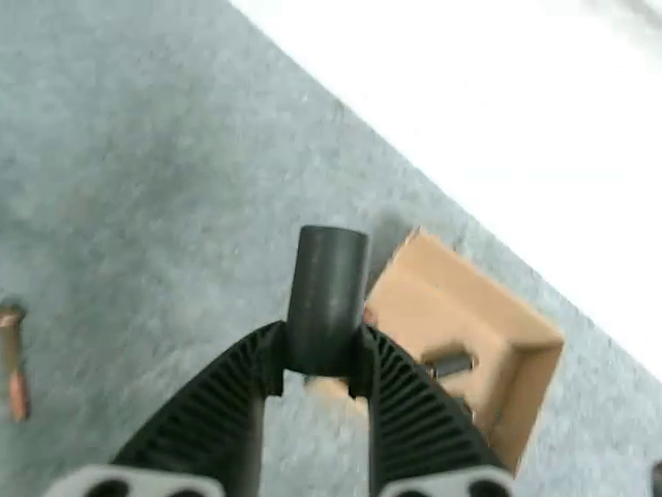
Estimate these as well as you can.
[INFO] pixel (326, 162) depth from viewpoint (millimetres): 452
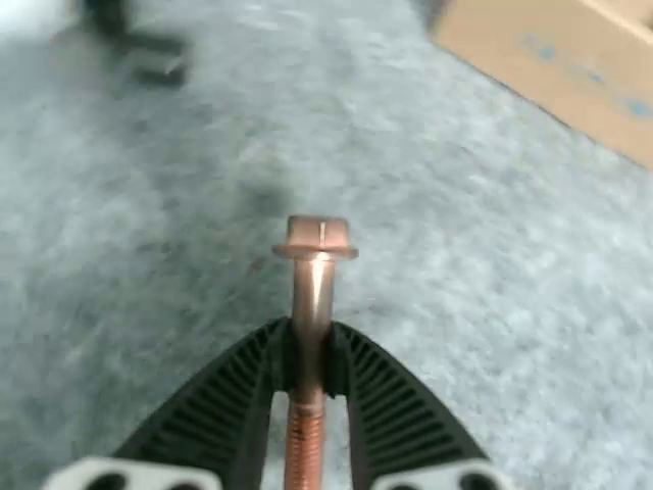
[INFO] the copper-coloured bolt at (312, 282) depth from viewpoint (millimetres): 119
